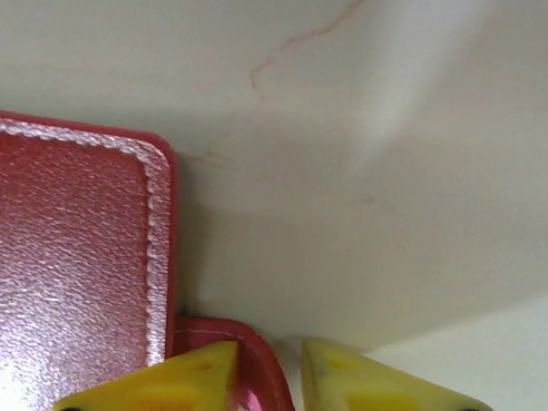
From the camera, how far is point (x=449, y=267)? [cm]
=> About 8 centimeters.
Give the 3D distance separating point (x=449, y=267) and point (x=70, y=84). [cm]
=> About 8 centimeters.
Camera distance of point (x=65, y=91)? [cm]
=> About 8 centimeters.
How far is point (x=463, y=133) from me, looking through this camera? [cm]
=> About 7 centimeters.
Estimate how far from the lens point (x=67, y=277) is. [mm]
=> About 87 millimeters.
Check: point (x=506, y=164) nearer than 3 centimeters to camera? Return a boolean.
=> False
